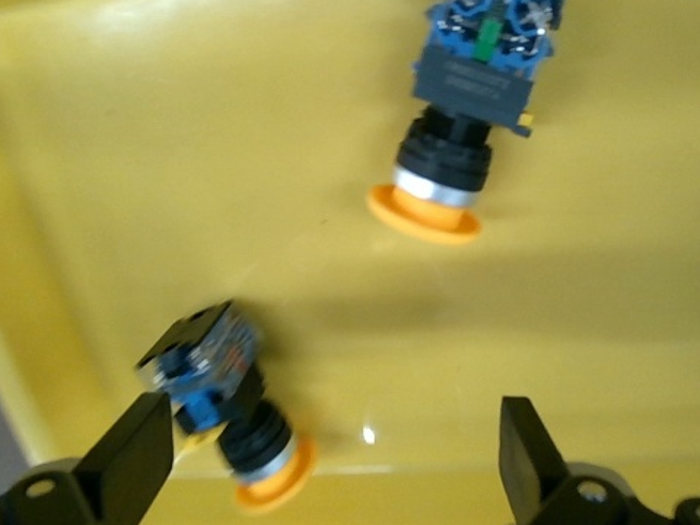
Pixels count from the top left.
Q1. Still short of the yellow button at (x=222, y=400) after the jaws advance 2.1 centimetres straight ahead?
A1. Yes.

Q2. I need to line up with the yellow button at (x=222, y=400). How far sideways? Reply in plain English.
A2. Centering the tool tip on the yellow button at (x=222, y=400) calls for a sideways translation of 4.7 centimetres to the left.

